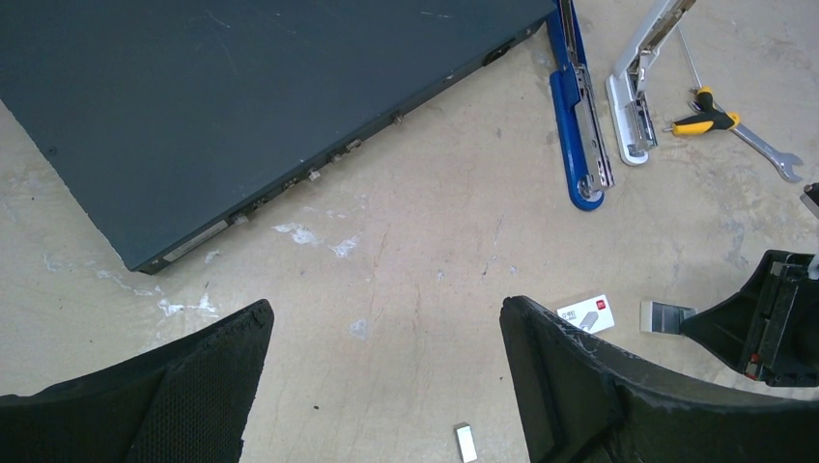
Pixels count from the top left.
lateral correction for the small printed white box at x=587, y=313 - Right.
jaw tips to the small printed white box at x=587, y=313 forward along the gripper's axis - 0.121 metres.
